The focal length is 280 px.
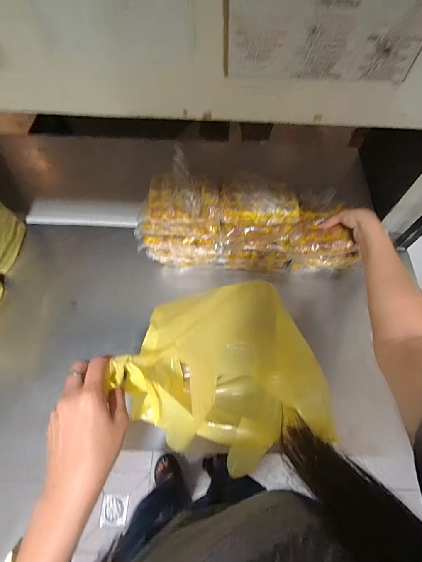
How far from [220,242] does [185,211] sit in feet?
0.328

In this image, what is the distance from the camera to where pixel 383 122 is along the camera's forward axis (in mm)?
460

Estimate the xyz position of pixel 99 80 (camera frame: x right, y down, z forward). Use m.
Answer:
(-0.172, -0.313, 0.435)

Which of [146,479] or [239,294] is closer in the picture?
[239,294]

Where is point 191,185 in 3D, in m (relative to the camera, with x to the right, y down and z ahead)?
(-0.036, -0.187, 0.539)

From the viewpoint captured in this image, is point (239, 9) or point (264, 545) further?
point (239, 9)

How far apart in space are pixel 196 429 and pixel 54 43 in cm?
56.7

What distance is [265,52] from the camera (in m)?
0.389

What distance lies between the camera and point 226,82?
0.424 metres

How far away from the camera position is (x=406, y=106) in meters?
0.517

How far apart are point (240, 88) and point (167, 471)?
50.72 inches

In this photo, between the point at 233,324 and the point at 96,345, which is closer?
the point at 233,324

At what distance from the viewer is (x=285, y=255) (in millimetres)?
572

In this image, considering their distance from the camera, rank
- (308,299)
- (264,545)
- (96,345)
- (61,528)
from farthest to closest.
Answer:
1. (308,299)
2. (96,345)
3. (61,528)
4. (264,545)

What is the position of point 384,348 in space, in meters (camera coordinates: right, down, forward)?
(0.208, 0.080, 0.320)

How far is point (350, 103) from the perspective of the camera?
1.459 feet

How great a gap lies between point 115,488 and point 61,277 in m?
0.954

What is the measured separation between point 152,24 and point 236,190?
0.865ft

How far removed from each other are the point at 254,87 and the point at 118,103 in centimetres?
22.4

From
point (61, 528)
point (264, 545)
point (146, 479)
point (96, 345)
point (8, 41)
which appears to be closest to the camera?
point (264, 545)

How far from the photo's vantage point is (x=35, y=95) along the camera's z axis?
1.497ft

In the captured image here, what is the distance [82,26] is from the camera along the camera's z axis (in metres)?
0.382

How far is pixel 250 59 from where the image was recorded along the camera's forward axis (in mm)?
396
